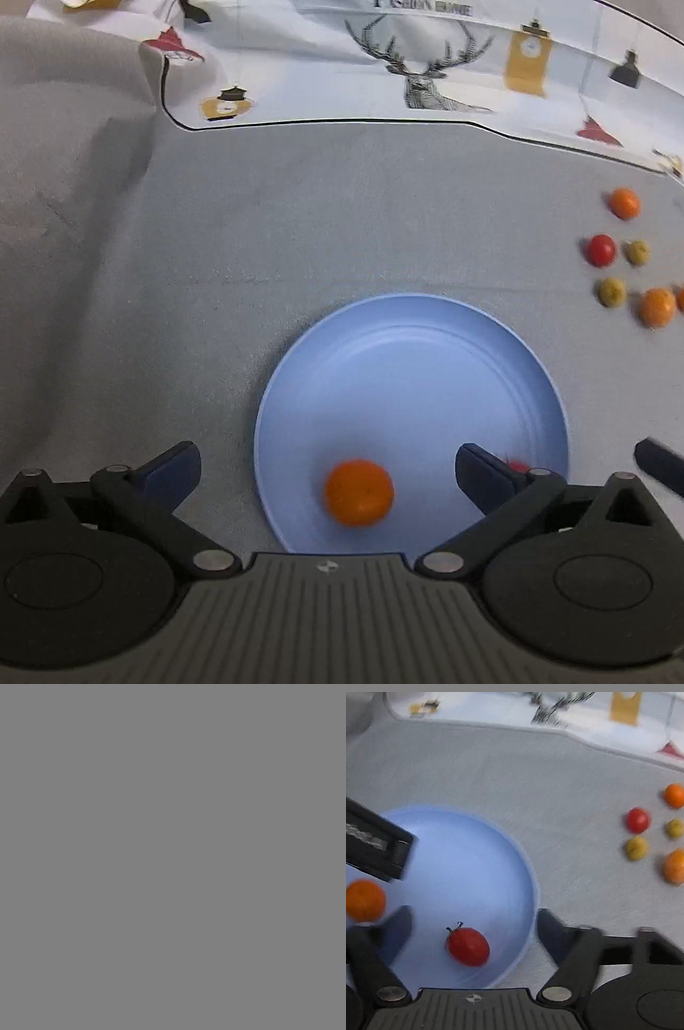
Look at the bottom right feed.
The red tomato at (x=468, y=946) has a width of 35 millimeters.
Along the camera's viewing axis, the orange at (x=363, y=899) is 212 millimeters out.
